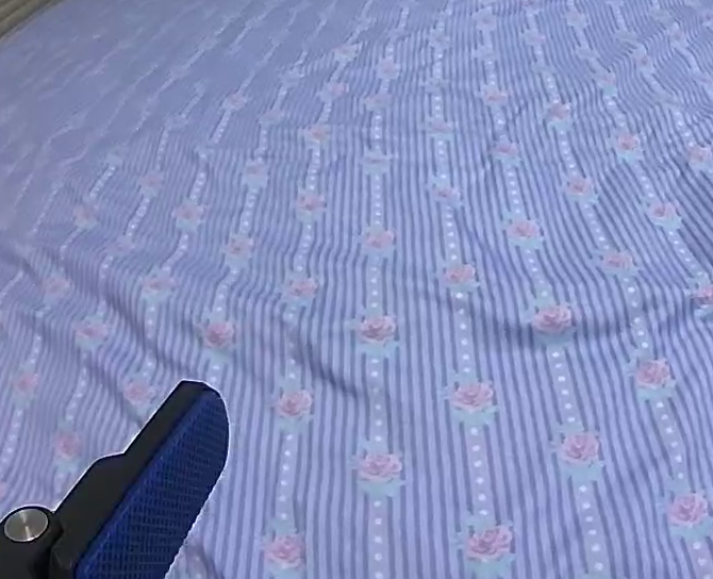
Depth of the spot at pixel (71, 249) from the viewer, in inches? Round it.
Estimated at 18 inches.

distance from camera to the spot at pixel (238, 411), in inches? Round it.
The depth is 13 inches.

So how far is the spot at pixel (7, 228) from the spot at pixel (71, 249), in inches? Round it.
~4 inches

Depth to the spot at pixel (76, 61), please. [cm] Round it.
Looks like 81 centimetres.

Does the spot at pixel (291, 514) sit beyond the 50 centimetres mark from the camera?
no

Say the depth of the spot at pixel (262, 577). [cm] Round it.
Its depth is about 27 centimetres.

